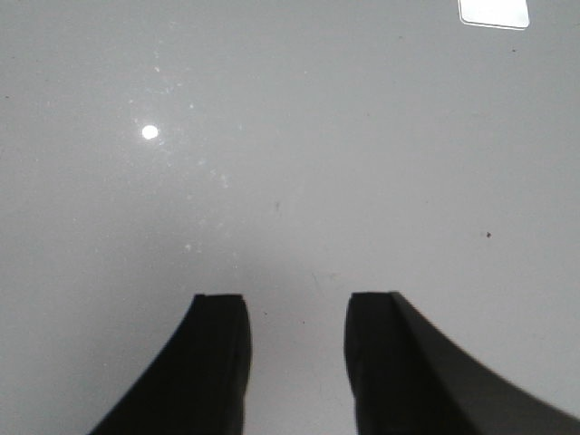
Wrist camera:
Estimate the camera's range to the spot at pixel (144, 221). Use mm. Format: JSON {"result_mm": 305}
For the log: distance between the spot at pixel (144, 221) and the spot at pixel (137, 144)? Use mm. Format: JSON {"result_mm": 61}
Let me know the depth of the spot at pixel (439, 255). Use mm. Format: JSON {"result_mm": 311}
